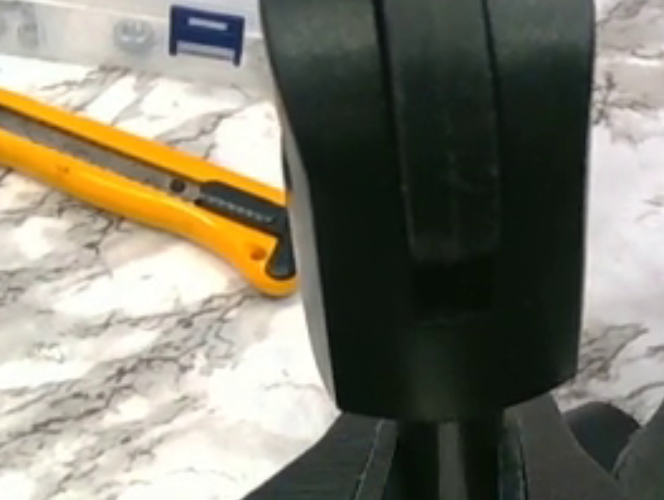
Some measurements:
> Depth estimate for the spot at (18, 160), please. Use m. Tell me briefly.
Around 0.361 m.
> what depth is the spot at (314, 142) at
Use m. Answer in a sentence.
The spot at (314, 142) sits about 0.074 m away.
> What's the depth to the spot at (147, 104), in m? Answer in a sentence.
The camera is 0.398 m from the spot at (147, 104).
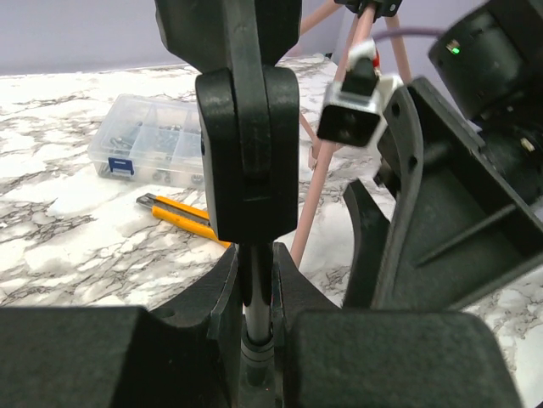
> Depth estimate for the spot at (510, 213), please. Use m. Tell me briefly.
Around 0.139 m.
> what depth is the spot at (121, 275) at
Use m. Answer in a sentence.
The spot at (121, 275) sits about 0.344 m away.
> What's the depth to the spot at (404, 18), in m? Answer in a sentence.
The camera is 0.633 m from the spot at (404, 18).
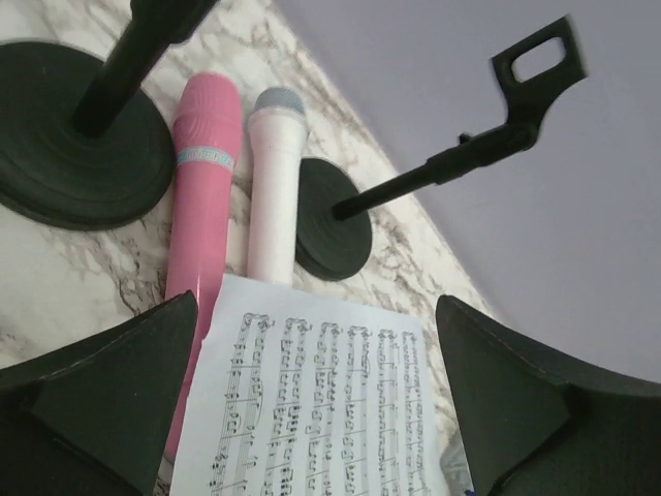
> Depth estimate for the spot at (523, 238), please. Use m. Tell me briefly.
Around 0.528 m.
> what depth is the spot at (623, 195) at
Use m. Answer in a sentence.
The spot at (623, 195) sits about 0.449 m away.
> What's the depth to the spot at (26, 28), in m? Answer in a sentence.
The camera is 0.232 m from the spot at (26, 28).
